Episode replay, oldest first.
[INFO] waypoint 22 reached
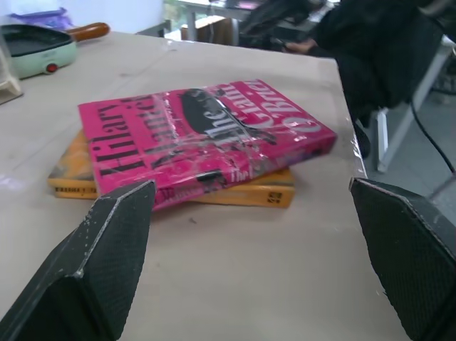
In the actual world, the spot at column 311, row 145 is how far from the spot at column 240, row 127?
7.2 cm
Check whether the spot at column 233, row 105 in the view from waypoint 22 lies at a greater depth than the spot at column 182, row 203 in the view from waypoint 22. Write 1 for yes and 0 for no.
1
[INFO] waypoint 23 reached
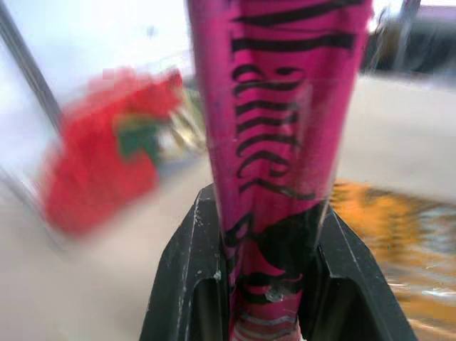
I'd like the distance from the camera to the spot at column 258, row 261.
6.0 cm
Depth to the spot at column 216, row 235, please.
6.3 cm
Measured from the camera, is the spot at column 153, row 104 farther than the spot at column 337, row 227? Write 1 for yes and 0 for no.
1
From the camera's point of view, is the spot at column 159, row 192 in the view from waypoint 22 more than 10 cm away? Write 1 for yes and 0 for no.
1
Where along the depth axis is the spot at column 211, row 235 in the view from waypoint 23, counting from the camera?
6.3 cm
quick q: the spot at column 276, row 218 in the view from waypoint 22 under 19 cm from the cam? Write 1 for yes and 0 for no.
0
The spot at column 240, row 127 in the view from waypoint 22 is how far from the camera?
28.5 cm
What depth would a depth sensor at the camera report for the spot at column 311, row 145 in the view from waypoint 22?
27.3 cm
